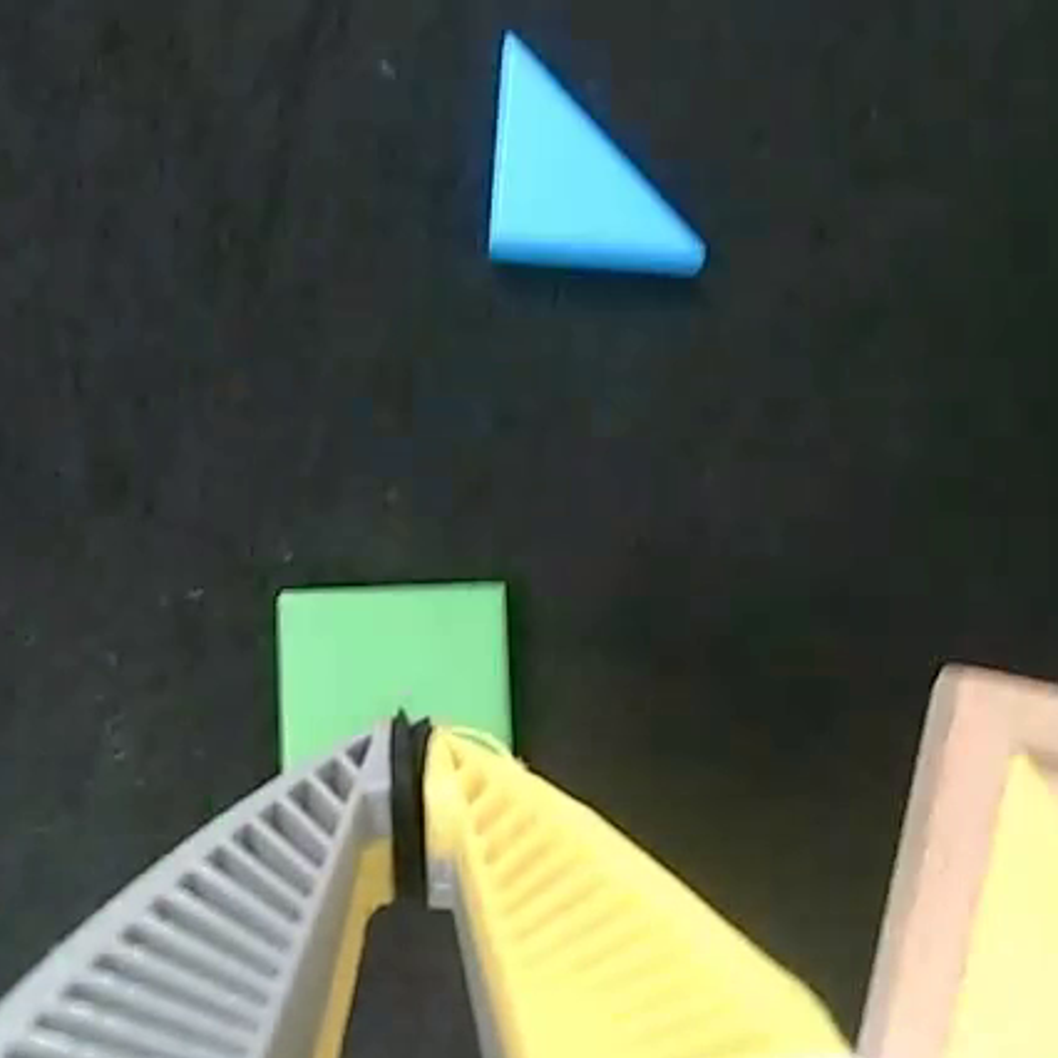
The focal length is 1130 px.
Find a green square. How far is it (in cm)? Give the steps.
Pixel: (393, 656)
Endpoints: (276, 678), (507, 670)
Size in pixels = sqrt((507 - 276)**2 + (678 - 670)**2) = 231 px
Real size ~ 3.5 cm
Distance from the camera = focal length * real size / size in pixels = 1130 * 3.5 / 231 = 17.1 cm
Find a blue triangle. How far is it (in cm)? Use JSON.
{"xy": [577, 187], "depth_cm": 17.5}
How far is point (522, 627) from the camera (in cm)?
18.2
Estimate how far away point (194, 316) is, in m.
0.184
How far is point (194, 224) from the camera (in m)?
0.184
